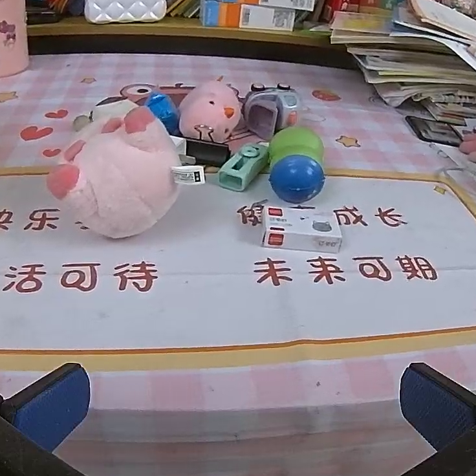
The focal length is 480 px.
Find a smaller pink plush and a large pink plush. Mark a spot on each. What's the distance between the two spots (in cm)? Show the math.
Smaller pink plush: pixel (208, 110), depth ~ 40.9 cm
Large pink plush: pixel (114, 183), depth ~ 28.4 cm
Difference across the image ~ 9.5 cm
Depth difference = 40.9 - 28.4 = 12.5 cm
Total distance = sqrt(difference across the image**2 + depth difference**2) = sqrt(9.5**2 + 12.5**2) = 15.7 cm
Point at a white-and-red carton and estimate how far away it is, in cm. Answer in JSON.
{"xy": [301, 233], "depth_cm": 32.9}
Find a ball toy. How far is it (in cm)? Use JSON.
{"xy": [295, 167], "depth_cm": 36.1}
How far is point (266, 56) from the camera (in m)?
0.731
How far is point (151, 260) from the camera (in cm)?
31.1
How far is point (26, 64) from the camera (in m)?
0.588
